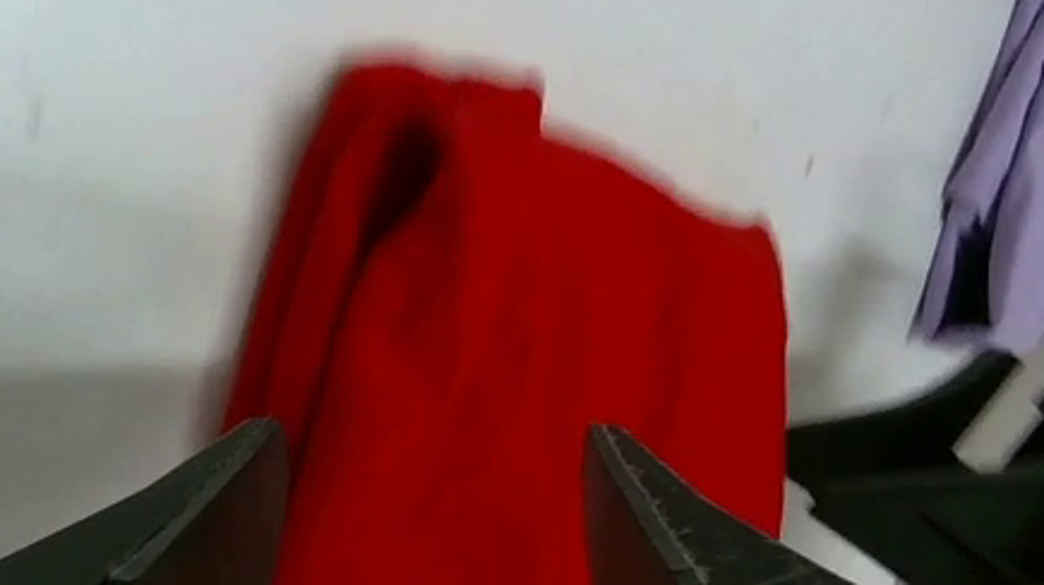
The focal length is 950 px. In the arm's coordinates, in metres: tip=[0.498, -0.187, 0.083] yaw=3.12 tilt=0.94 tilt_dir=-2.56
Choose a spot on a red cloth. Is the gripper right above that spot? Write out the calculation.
Red cloth: pixel (478, 293)
Spot straight below the gripper: (192, 331)
Offset right in the picture ~ 0.049 m
Offset up in the picture ~ 0.003 m
Picture right, in the arm's axes = (cos(yaw), sin(yaw)) = (cos(3.12), sin(3.12)) = (-1.000, 0.022)
Picture up, in the arm's axes = (-sin(yaw), cos(yaw)) = (-0.022, -1.000)
Move = offset right * picture right + offset up * picture up = 0.049 * (-1.000, 0.022) + 0.003 * (-0.022, -1.000) = (-0.049, -0.002) m
Goal = tip + move = (0.498, -0.187) + (-0.049, -0.002) = (0.449, -0.189) m
Length of the move = sqrt((-0.049)**2 + (-0.002)**2) = 0.049 m
Lined up (within 0.02 m)? 0.049 >= 0.02, so no
